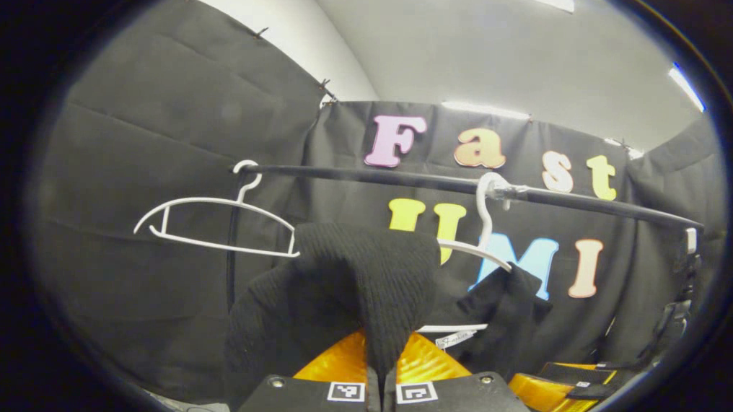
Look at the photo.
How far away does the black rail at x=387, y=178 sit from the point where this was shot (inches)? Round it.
Around 12 in.

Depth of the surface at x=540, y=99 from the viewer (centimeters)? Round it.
Approximately 171 cm.

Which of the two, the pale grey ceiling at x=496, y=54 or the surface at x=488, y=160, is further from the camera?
That would be the pale grey ceiling at x=496, y=54.

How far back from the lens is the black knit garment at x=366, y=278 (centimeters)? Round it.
Looks like 12 cm.

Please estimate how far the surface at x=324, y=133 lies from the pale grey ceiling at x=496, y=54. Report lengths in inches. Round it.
It's about 72 in.

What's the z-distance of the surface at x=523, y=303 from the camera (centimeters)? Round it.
Roughly 18 cm.

